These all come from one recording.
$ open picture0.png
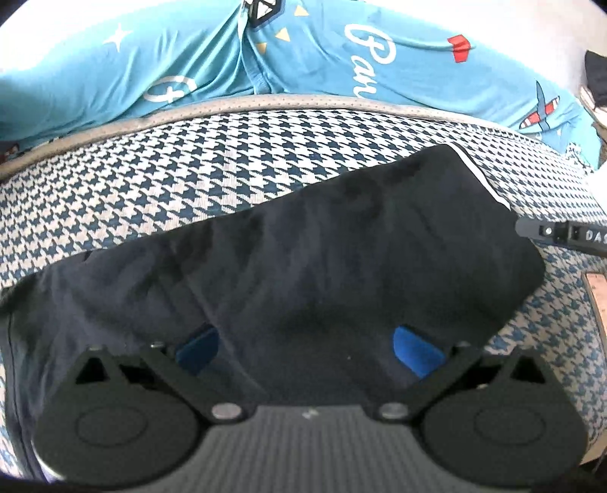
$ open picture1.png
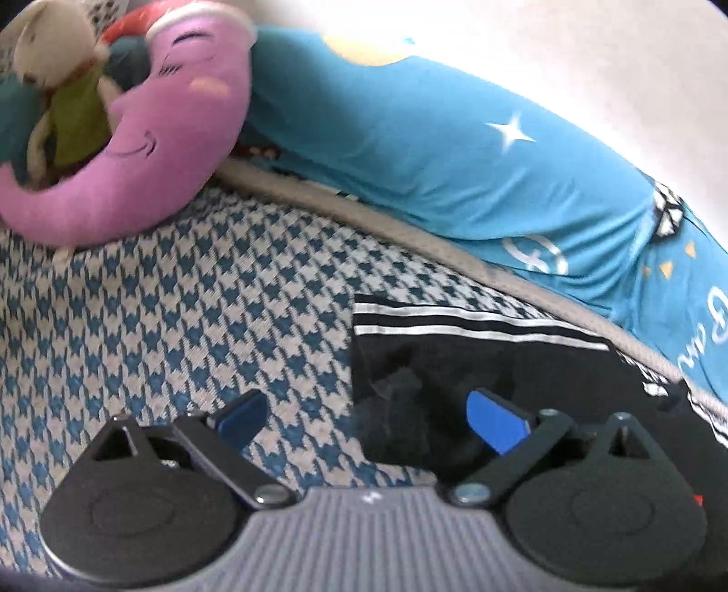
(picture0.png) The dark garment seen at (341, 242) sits 20 centimeters from the camera.
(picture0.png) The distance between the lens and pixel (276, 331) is 18 centimeters.
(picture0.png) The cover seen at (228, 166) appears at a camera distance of 26 centimeters.
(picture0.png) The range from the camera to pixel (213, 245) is 20 centimeters.
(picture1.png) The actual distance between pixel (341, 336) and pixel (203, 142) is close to 20 centimeters.
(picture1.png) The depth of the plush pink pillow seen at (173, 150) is 21 centimeters.
